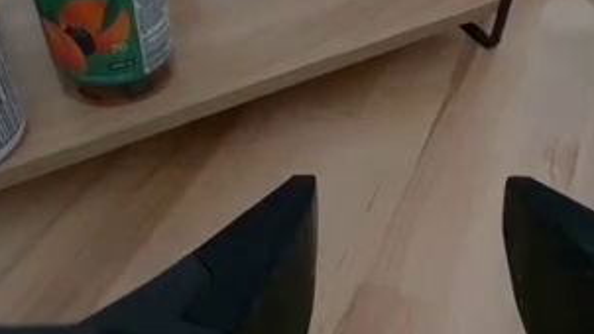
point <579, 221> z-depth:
8.4 cm
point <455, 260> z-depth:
33.8 cm
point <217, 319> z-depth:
6.3 cm
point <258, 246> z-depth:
7.9 cm
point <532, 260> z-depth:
9.2 cm
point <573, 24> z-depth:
47.6 cm
